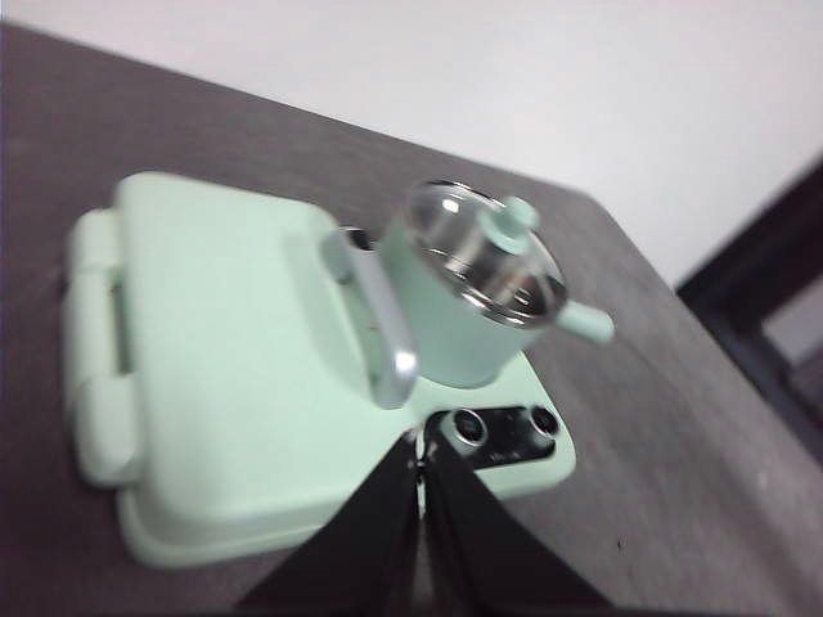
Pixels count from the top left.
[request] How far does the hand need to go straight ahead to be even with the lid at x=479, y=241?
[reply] 34.2 cm.
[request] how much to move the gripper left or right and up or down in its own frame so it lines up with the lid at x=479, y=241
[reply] Right 4.4 cm, then down 3.9 cm.
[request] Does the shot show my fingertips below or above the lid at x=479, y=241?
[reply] Below.
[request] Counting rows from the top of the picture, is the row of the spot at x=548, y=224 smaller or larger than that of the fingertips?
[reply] Smaller.
